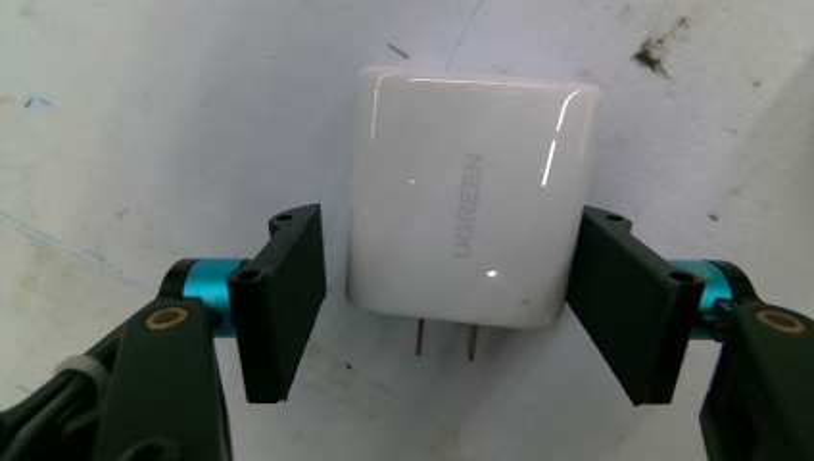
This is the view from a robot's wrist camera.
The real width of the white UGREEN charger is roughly 4.4 cm.
